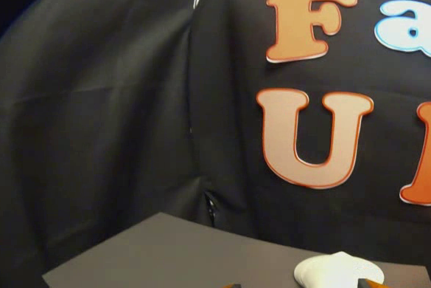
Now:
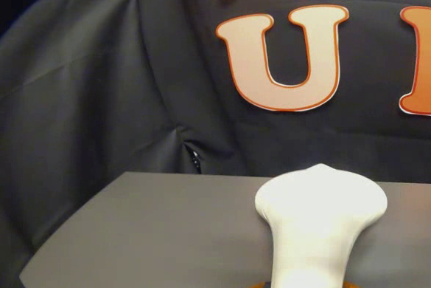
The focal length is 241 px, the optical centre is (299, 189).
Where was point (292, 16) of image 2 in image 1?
[326, 100]
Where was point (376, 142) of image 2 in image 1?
[373, 221]
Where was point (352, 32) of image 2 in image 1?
[373, 122]
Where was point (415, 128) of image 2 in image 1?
[410, 213]
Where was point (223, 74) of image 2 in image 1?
[254, 139]
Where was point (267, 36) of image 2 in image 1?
[300, 114]
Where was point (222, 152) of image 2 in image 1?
[236, 207]
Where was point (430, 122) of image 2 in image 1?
[424, 210]
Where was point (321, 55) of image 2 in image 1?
[343, 142]
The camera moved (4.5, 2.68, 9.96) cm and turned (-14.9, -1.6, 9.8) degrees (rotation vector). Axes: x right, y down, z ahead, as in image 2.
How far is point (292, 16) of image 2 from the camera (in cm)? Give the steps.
Same point in image 1: (326, 100)
Lens distortion: too large to triangulate
Estimated depth ≈ 40.8 cm
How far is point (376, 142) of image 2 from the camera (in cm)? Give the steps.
Same point in image 1: (373, 221)
Lens distortion: too large to triangulate
Estimated depth ≈ 58.0 cm
